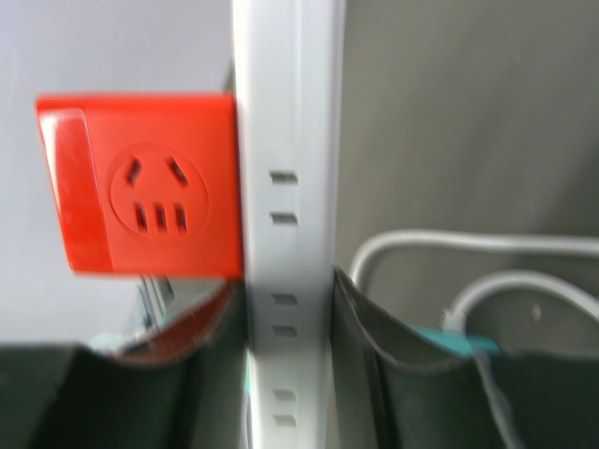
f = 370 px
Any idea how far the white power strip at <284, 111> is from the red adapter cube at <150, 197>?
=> 5.1cm
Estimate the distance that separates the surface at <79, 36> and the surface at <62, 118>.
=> 60.5cm
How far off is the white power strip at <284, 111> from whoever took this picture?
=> 10.5cm
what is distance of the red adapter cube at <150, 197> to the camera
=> 11.7cm
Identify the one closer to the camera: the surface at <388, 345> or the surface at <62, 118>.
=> the surface at <388, 345>
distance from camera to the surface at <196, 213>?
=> 11.9cm
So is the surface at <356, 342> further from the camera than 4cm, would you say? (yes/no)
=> yes
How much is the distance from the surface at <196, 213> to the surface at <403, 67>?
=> 25.8cm
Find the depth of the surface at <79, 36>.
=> 57.4cm
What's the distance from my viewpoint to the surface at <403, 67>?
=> 30.5cm
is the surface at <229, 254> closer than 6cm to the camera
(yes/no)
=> no
